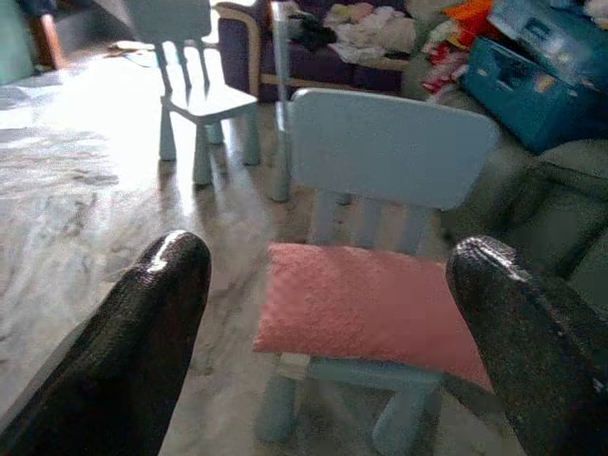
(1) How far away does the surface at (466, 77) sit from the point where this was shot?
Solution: 130.4 centimeters
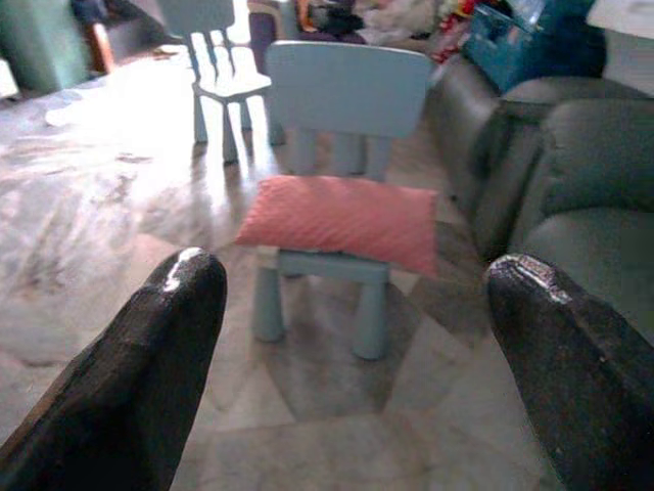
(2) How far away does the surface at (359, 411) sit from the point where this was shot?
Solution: 89.2 centimeters
